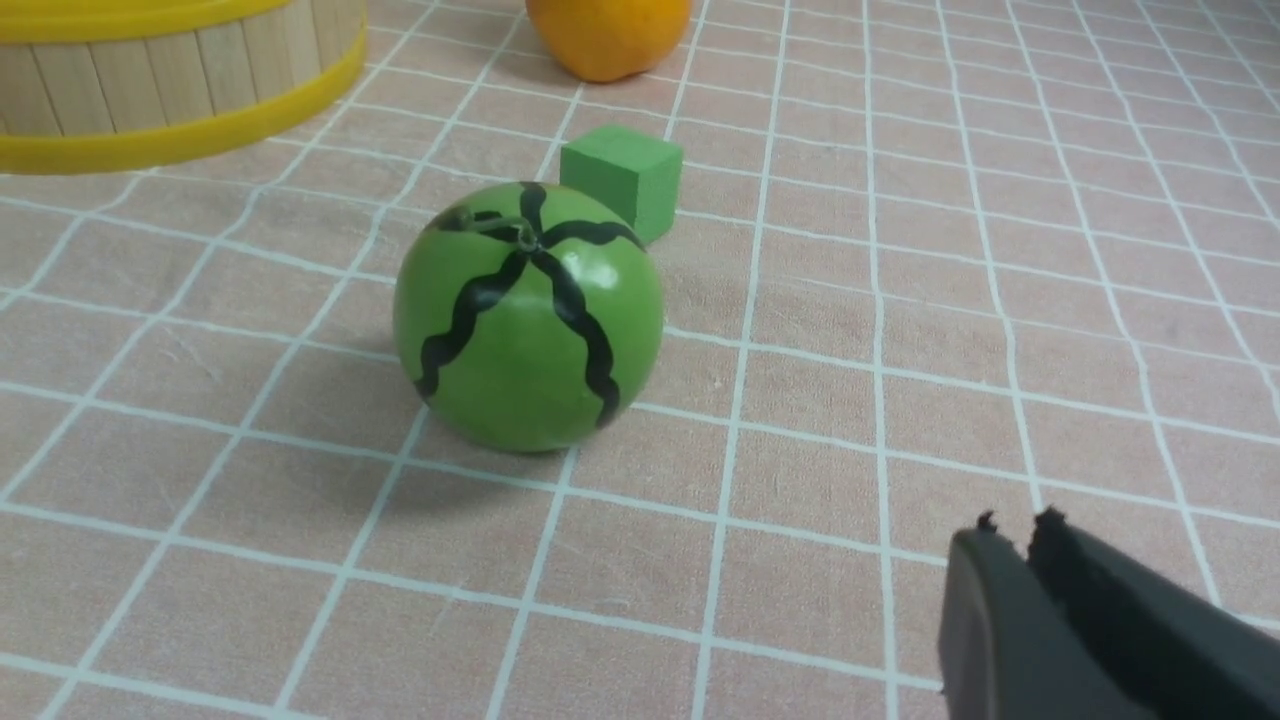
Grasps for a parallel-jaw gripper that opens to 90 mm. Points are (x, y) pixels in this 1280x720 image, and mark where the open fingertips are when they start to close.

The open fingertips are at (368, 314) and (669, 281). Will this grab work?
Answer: Yes

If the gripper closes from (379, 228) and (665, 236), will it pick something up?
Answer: No

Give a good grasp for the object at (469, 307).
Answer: [[365, 318], [683, 311]]

